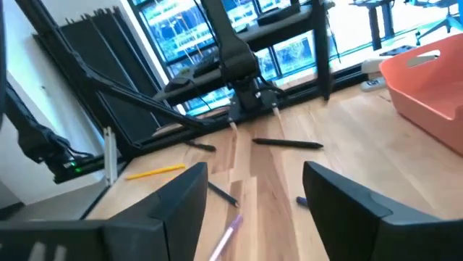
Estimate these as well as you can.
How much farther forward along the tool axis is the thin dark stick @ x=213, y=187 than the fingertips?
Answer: roughly 23.0 cm
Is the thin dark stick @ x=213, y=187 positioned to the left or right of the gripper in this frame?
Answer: left
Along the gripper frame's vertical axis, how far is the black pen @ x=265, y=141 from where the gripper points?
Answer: down by 11.9 cm
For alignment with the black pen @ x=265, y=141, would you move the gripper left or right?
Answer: right
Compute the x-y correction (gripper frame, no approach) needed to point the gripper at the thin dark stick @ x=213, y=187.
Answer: left by 4.9 cm; down by 16.5 cm
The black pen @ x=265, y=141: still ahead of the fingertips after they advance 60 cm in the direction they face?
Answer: nope
